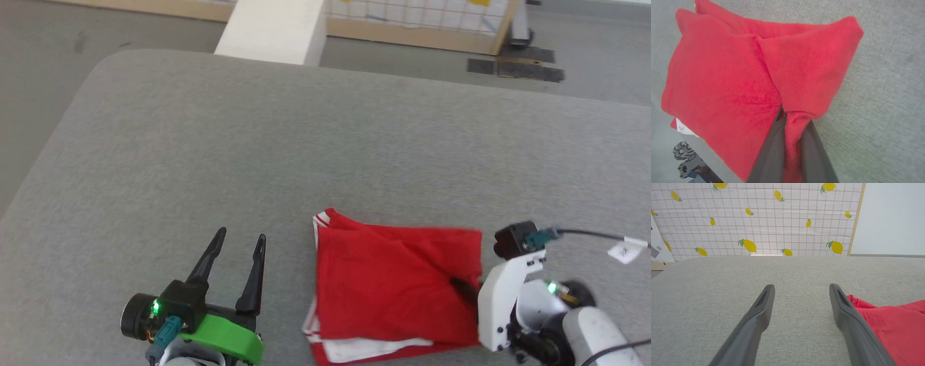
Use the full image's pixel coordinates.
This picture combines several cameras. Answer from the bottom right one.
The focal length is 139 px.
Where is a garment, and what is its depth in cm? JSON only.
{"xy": [913, 335], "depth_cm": 18.9}
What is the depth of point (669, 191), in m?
0.746
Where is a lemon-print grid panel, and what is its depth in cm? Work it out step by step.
Position in the image: (757, 218)
Opposite edges: (655, 221), (854, 221)
Span in the image = 854 - 655 = 199 px
True span ≈ 125.1 cm
Depth = focal length · true span / span in the image = 139 · 125.1 / 199 = 87.4 cm
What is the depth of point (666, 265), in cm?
100.7
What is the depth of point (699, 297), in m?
0.268
